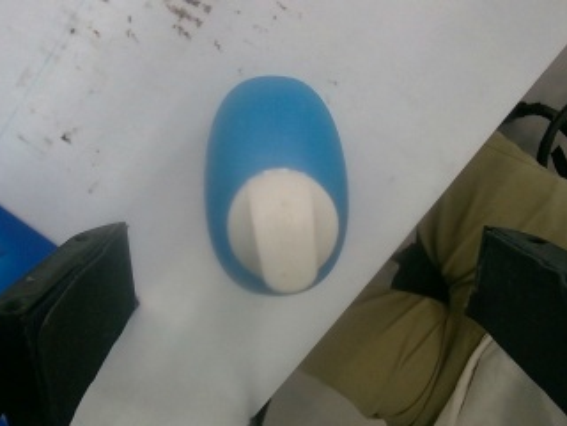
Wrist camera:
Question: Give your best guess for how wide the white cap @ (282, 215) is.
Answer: ~0.032 metres.

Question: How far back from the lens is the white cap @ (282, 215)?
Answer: ~0.105 metres.

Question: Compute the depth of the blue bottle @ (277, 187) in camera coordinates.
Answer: ~0.108 metres.

